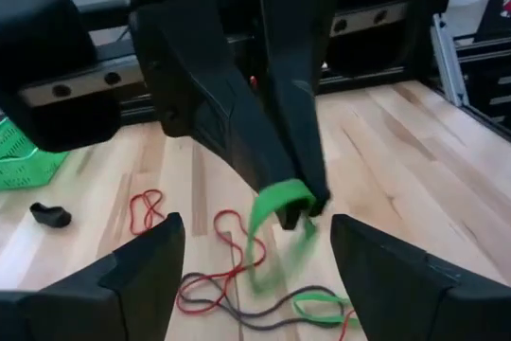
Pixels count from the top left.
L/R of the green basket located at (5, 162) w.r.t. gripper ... left
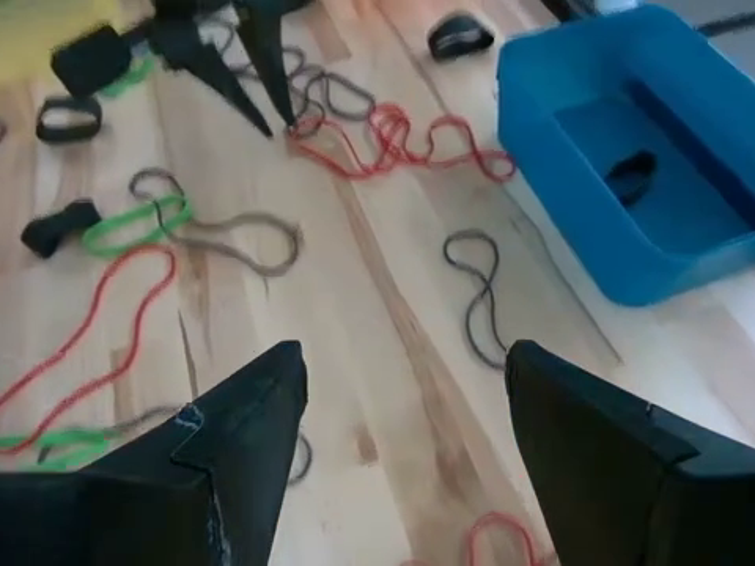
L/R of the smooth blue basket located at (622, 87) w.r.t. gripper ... right
